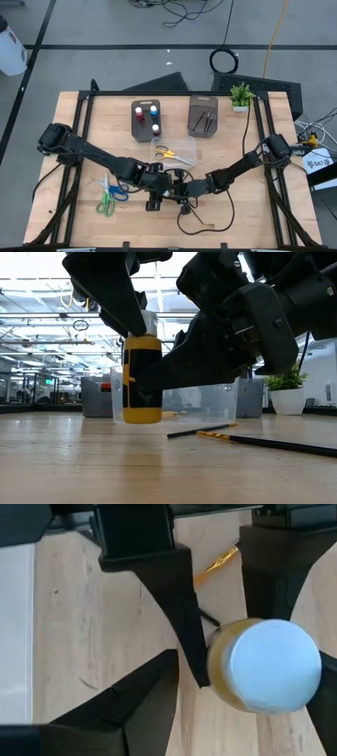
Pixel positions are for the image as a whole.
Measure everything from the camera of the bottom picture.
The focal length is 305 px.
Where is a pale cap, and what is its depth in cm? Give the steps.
Pixel: (267, 663)
Edge pixels: (227, 672), (320, 660)
Apparent size = sqrt((320 - 227)**2 + (672 - 660)**2) = 94 px
Actual size ~ 2.8 cm
Distance from the camera = focal length * actual size / apparent size = 305 * 2.8 / 94 = 9.1 cm
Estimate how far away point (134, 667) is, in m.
0.19
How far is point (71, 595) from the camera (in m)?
0.20
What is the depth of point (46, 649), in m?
0.19
